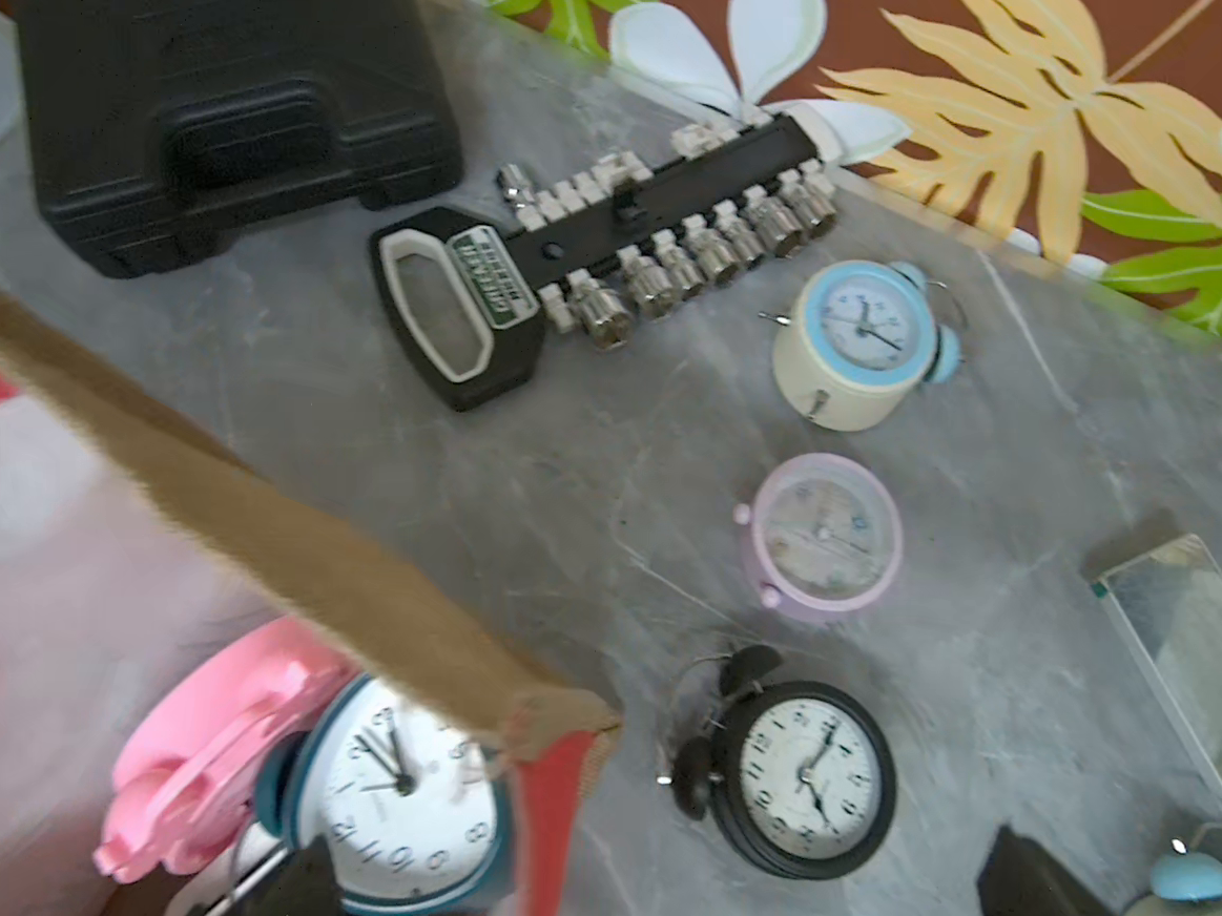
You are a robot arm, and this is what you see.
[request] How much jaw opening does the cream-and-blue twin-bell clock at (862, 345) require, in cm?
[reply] Around 9.7 cm.
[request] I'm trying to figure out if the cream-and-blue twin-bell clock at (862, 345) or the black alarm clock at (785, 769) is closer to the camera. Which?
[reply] The black alarm clock.
